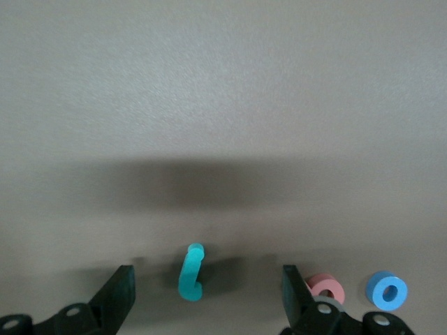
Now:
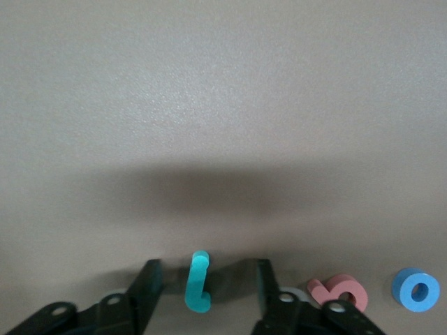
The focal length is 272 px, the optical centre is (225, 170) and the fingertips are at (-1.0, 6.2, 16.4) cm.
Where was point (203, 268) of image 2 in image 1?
[198, 259]
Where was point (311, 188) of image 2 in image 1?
[304, 190]
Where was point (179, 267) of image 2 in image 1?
[174, 258]
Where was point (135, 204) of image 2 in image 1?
[137, 196]
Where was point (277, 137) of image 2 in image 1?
[277, 143]
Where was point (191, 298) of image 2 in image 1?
[184, 287]
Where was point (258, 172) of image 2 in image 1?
[257, 173]
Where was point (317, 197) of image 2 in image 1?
[308, 195]
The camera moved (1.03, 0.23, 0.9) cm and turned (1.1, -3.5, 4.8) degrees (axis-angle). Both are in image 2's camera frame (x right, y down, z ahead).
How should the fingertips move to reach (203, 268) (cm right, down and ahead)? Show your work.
Match in image 1: (198, 259)
Lens distortion: small
Corrected for the turn = (198, 259) rotated by (-1.1, 3.5, -4.8) degrees = (222, 266)
Shift in x = 222 − 203 = 19 px
Pixels from centre = 222 − 225 = -3 px
Depth = (focal length × move right − pixels from centre × move ahead) ÷ shift = (272 × 1.03 − (-3) × 0.9) ÷ 19 = (280.16 − (-2.7)) ÷ 19 = 282.86 ÷ 19 = 14.9 cm
Right of the camera = (x − centre x) × depth ÷ focal length = (203 − 225) × 14.9 ÷ 272 = -1.2 cm
Down from the camera = (y − centre y) × depth ÷ focal length = (268 − 170) × 14.9 ÷ 272 = 5.4 cm
From the fingertips = (right, down, depth) − fingertips = (-1.2, 5.4, 14.9) − (-1.0, 6.2, 16.4) = (-0.2, -0.8, -1.5) cm
Between the fingers? yes
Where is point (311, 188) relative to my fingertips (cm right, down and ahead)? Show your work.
Match in image 1: (304, 190)
Lens distortion: small
Corrected for the turn = (304, 190) rotated by (-1.1, 3.5, -4.8) degrees = (324, 188)
Shift in x = 324 − 311 = 13 px
Pixels from centre = 324 − 225 = 99 px
Depth = (focal length × move right − pixels from centre × move ahead) ÷ shift = (272 × 1.03 − 99 × 0.9) ÷ 13 = (280.16 − 89.1) ÷ 13 = 191.06 ÷ 13 = 14.7 cm
Right of the camera = (x − centre x) × depth ÷ focal length = (311 − 225) × 14.7 ÷ 272 = 4.6 cm
Down from the camera = (y − centre y) × depth ÷ focal length = (188 − 170) × 14.7 ÷ 272 = 1.0 cm
From the fingertips = (right, down, depth) − fingertips = (4.6, 1.0, 14.7) − (-1.0, 6.2, 16.4) = (5.6, -5.2, -1.7) cm
Between the fingers? no
